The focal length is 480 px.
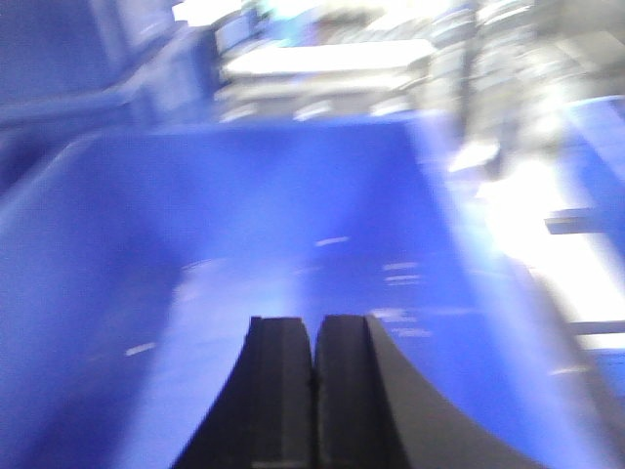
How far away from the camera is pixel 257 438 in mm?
75

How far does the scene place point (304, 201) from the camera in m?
0.503

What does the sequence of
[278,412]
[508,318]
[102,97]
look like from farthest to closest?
1. [102,97]
2. [508,318]
3. [278,412]

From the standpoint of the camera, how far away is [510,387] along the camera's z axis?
251mm

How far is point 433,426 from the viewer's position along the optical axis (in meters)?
0.074

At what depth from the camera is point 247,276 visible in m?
0.529

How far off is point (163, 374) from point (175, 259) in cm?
14.7

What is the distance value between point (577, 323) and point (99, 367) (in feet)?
1.487

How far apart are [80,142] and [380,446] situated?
45.9 cm

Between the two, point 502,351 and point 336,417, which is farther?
point 502,351

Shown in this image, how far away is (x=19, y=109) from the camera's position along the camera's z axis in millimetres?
484

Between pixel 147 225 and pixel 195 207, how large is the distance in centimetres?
5.7

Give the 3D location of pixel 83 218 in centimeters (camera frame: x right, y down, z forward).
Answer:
(-20.9, 0.1, 44.5)

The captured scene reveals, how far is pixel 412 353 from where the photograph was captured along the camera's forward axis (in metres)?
0.432

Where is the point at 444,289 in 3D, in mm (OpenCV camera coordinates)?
(105, 57, 383)

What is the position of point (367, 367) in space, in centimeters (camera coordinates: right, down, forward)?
(1.1, 2.9, 9.4)

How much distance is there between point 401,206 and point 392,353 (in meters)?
0.415

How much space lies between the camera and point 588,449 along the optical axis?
19.7 centimetres

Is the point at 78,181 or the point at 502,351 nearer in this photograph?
the point at 502,351

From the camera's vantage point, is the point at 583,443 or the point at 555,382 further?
the point at 555,382

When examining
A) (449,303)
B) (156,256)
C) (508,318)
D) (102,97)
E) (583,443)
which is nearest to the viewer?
(583,443)

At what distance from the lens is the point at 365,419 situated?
82 millimetres

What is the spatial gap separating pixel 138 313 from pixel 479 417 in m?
0.336
